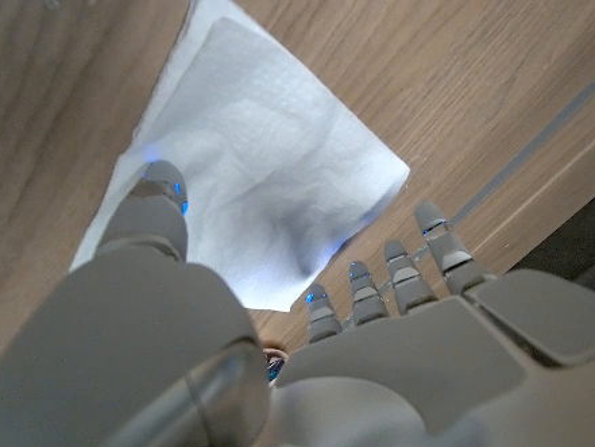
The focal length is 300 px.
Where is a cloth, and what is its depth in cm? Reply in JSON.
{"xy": [258, 162], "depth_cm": 15.0}
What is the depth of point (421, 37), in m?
0.150
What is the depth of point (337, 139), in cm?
16.2
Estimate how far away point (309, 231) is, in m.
0.200
